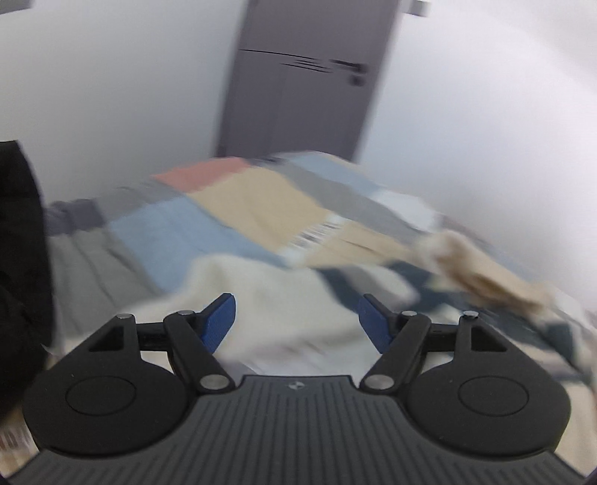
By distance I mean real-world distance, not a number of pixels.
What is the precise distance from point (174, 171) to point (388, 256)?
0.44 m

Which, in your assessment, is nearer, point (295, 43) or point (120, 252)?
point (120, 252)

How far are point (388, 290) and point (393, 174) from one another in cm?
101.4

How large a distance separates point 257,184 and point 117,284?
1.143 feet

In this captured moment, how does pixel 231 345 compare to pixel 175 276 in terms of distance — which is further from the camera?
pixel 175 276

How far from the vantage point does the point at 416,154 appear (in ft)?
3.66

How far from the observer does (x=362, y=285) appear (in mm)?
309

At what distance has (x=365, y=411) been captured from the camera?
0.05m

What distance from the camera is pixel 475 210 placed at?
104.4cm

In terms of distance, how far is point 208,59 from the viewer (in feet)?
4.33

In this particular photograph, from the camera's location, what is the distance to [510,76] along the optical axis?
0.76 meters

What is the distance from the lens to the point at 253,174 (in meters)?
0.57

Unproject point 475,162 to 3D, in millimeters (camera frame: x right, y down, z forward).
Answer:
(739, -309, 985)

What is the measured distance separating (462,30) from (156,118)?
154.7 cm

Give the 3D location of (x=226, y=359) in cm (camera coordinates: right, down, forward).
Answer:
(-6.7, 11.2, 23.2)

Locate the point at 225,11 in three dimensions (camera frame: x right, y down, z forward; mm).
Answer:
(-426, -1294, 1187)

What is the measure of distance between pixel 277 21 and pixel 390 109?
813 mm

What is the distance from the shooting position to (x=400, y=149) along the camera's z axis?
1.15 meters

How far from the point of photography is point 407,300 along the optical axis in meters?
0.30

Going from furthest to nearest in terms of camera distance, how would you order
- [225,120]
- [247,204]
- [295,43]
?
[225,120]
[295,43]
[247,204]

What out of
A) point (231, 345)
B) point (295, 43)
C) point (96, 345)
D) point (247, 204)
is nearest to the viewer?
point (96, 345)

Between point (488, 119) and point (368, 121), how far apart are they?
0.55m
